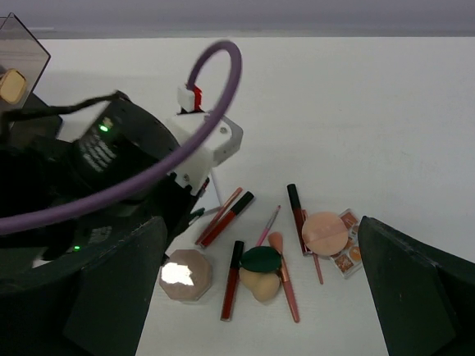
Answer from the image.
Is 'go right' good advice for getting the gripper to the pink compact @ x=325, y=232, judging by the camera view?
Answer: Yes
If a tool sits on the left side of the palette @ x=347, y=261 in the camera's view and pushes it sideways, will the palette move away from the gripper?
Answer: Yes
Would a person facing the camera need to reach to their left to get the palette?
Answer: Yes
